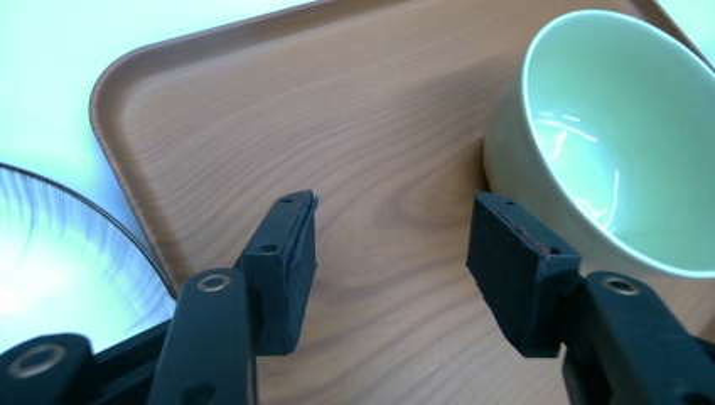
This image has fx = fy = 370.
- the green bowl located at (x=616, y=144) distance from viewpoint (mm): 203
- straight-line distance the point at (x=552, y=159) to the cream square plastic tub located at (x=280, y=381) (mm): Not in frame
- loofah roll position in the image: No loofah roll in view
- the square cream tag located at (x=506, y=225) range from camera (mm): No square cream tag in view
